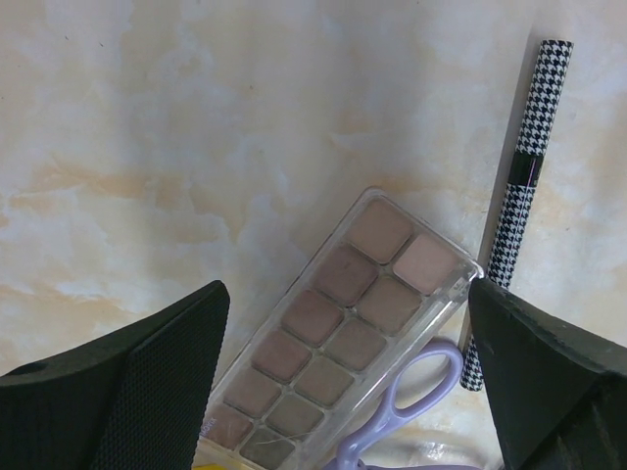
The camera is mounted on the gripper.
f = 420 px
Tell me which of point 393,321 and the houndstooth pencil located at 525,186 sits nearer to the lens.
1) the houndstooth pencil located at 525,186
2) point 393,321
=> 1
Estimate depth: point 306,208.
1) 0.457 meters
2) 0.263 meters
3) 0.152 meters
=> 3
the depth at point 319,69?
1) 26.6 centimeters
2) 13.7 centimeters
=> 2
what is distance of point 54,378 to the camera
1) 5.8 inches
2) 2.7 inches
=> 2
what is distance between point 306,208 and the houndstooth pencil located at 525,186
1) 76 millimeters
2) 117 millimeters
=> 1
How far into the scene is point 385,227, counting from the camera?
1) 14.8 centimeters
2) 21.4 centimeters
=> 1
